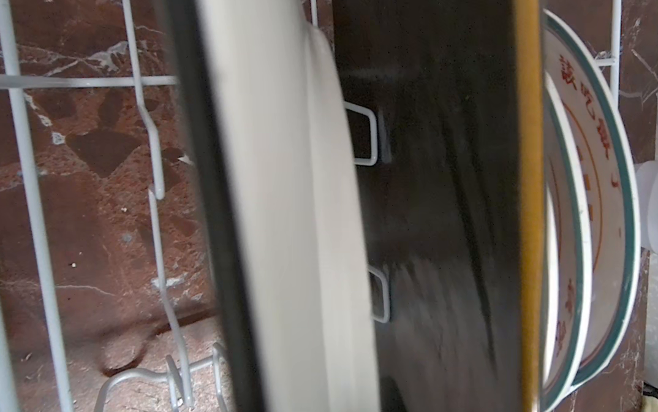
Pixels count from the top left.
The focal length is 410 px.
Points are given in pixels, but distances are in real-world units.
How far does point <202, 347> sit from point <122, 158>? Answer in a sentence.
The distance is about 0.118 m.
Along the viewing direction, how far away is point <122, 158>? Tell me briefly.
0.229 m or so.
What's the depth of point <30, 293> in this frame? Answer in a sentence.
I'd say 0.221 m.
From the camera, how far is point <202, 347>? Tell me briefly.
Roughly 0.270 m from the viewpoint.
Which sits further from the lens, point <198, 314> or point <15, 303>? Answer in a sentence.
The farther one is point <198, 314>.
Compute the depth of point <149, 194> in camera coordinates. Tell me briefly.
0.238 m or so.
